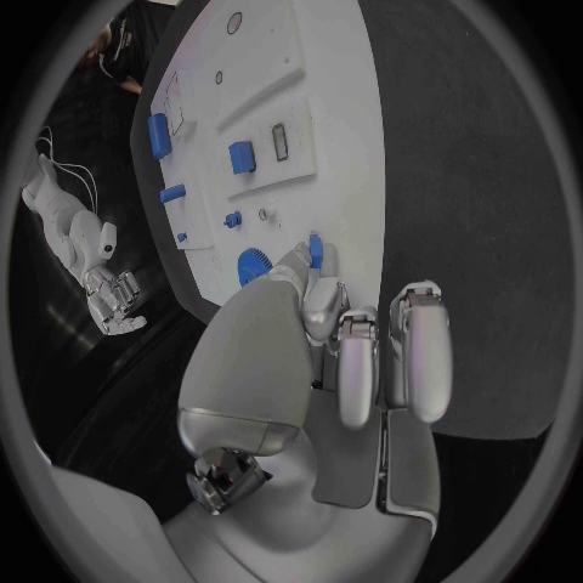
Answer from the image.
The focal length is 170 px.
Q1. Give the pixel coordinates of a small blue pin.
A1. x=316, y=249

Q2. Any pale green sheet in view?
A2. no

